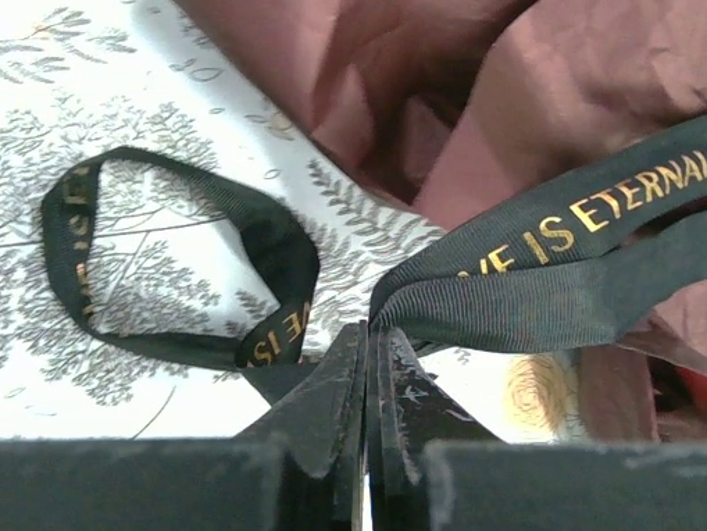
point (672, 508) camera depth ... 3.0 cm
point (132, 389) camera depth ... 20.6 cm
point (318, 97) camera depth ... 18.0 cm
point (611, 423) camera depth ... 23.9 cm
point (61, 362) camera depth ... 19.9 cm
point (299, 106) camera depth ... 18.0 cm
